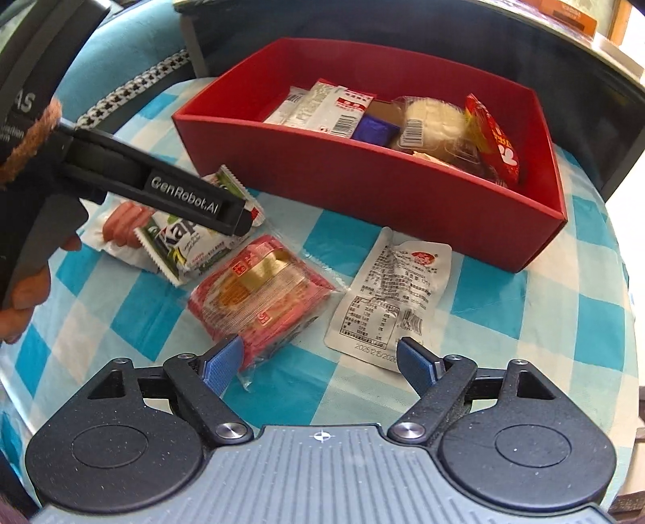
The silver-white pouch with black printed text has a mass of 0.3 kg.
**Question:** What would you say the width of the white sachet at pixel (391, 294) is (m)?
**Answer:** 0.055

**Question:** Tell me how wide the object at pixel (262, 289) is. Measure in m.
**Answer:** 0.070

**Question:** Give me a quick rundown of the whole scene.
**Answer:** Several packaged food items are on a table with a checkered cover, and more packs sit in an open container at the back. Black gripper jaws are in the foreground, and another black gripper device with a hand near it comes in from the left.

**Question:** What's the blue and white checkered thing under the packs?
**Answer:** It's a tablecloth.

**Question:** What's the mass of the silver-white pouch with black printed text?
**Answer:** 0.3 kg

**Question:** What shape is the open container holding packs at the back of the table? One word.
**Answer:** Rectangular

